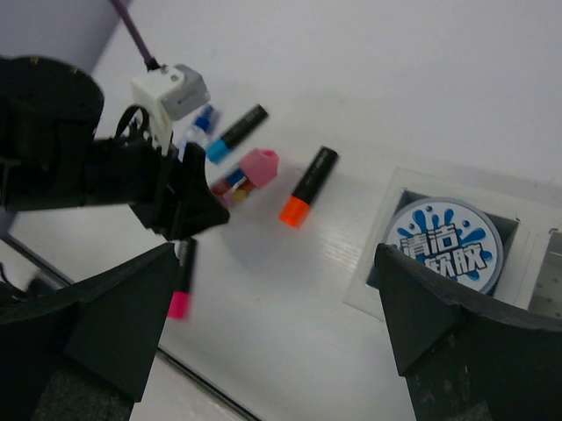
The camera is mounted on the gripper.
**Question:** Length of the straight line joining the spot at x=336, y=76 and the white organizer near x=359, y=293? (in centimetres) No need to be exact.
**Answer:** 32 cm.

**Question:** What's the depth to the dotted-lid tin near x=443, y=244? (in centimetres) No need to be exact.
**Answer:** 19 cm.

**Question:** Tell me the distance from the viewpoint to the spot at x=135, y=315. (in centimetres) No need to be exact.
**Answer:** 11 cm.

